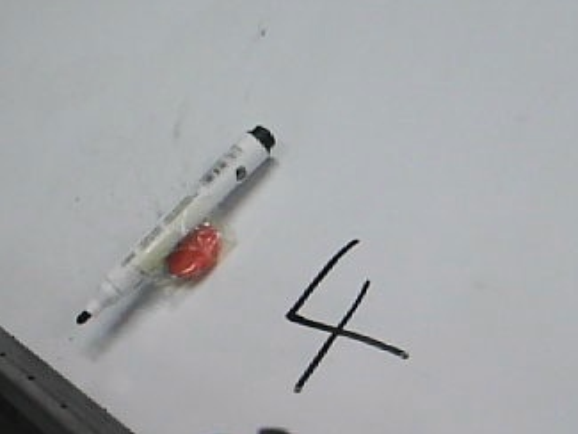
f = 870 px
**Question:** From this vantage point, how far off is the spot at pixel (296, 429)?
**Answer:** 35.6 cm.

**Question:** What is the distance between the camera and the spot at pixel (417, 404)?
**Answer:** 33.6 cm.

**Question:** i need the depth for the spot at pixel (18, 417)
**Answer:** 47.4 cm.

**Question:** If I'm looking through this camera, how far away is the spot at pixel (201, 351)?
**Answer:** 40.2 cm.

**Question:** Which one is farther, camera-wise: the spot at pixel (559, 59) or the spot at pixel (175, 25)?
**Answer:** The spot at pixel (175, 25).

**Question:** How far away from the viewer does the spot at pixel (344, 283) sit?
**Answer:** 38.2 cm.

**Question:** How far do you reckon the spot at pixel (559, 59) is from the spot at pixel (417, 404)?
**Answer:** 16.3 cm.

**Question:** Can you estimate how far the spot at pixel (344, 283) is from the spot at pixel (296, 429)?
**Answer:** 6.8 cm.

